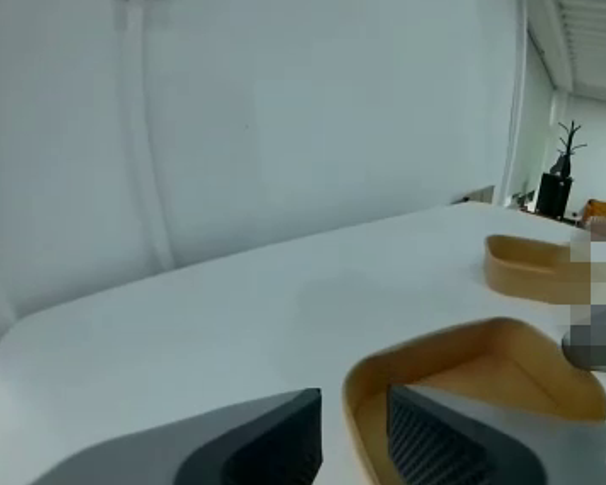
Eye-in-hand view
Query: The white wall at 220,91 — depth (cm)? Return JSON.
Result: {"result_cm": 40.6}
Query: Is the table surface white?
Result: Yes, it is.
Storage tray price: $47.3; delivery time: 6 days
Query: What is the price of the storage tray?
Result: $47.3
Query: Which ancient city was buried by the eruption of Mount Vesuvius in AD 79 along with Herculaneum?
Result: Pompeii
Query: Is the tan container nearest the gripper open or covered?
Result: It is open at the top.
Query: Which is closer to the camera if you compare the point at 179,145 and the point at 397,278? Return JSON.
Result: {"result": "point at 397,278"}
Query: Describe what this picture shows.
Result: A gripper with dark ridged fingers reaches over a white table holding tan containers, with a pale wall behind it.
